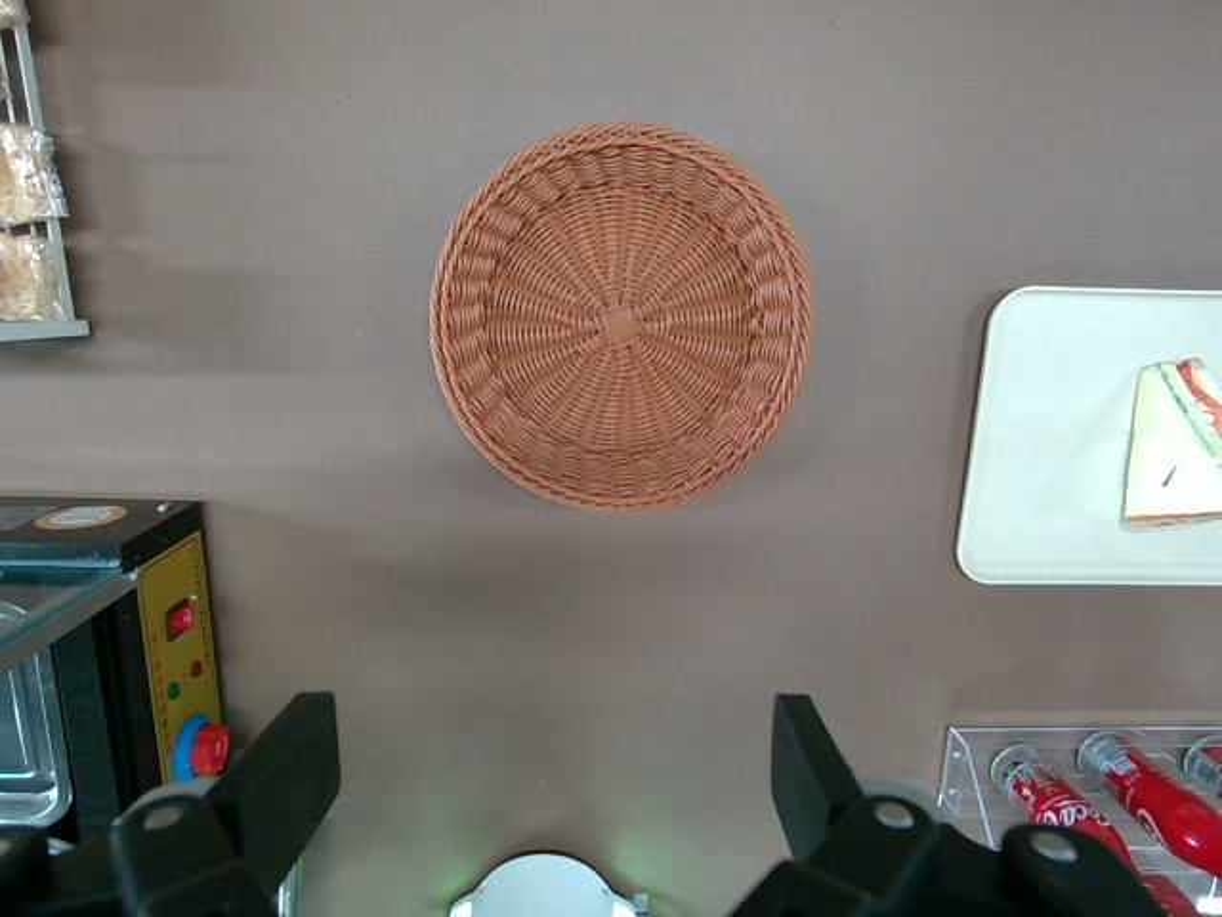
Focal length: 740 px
If you were moving the tray at x=1066, y=348 instead, would you move it right or left, as the camera sees it, to put it dead centre?
=> left
If the robot turns its camera a little to the left, does the tray at x=1066, y=348 move toward the middle of the view?
=> no
